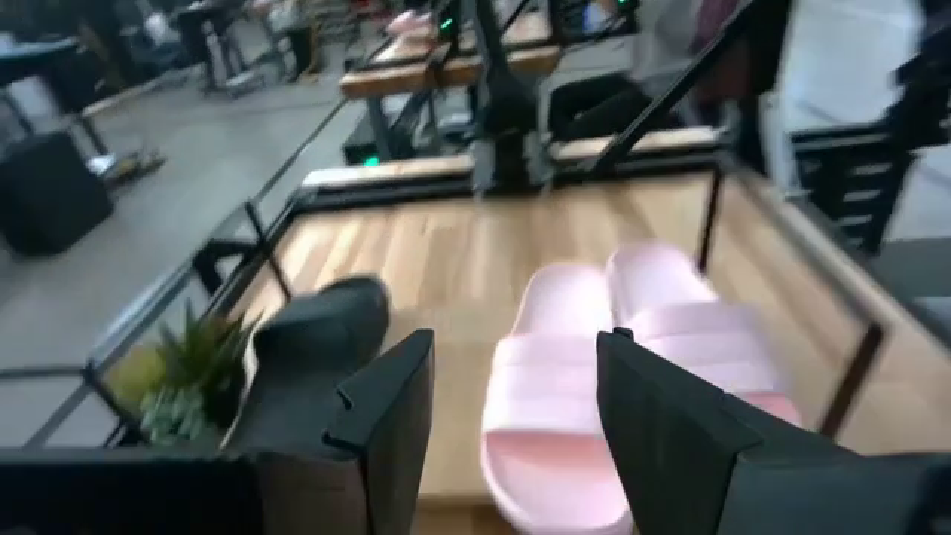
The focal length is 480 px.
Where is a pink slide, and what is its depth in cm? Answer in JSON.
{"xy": [702, 332], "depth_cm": 32.5}
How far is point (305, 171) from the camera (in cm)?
353.1
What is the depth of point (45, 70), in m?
3.254
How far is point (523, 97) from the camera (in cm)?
69.5
